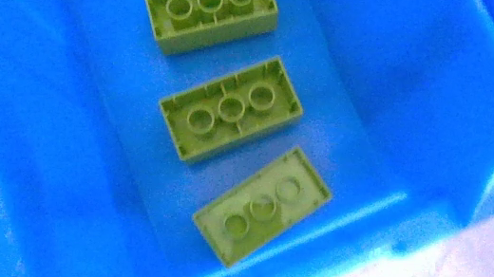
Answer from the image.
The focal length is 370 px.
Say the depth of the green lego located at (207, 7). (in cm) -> 20 centimetres
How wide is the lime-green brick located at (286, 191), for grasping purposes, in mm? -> 31 millimetres
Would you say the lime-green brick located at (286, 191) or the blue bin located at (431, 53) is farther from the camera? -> The lime-green brick
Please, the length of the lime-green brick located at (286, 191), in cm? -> 6 centimetres
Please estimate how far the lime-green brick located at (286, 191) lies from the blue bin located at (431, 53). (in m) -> 0.09 metres
